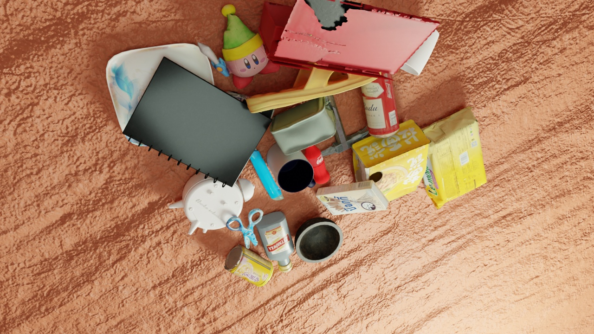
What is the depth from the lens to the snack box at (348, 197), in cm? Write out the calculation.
Opposite edges: (320, 201), (383, 194)
True size across the line of sight ≈ 14.8 cm
Apparent size = √((383 - 320)² + (201 - 194)²) = 63 px
Focal length ≈ 430 px
Distance from the camera = focal length · true size / apparent size = 430 · 14.8 / 63 = 101.0 cm
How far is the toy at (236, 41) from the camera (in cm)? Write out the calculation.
Opposite edges: (221, 9), (277, 71)
True size across the line of sight ≈ 15.5 cm
Apparent size = √((277 - 221)² + (71 - 9)²) = 84 px
Distance from the camera = focal length · true size / apparent size = 430 · 15.5 / 84 = 79.3 cm
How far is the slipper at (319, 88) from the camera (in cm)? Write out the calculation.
Opposite edges: (248, 109), (375, 77)
True size across the line of sight ≈ 24.9 cm
Apparent size = √((375 - 248)² + (109 - 77)²) = 131 px
Distance from the camera = focal length · true size / apparent size = 430 · 24.9 / 131 = 81.7 cm
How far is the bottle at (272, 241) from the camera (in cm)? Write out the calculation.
Opposite edges: (267, 213), (288, 271)
True size across the line of sight ≈ 15.0 cm
Apparent size = √((288 - 267)² + (271 - 213)²) = 62 px
Distance from the camera = focal length · true size / apparent size = 430 · 15.0 / 62 = 104.0 cm
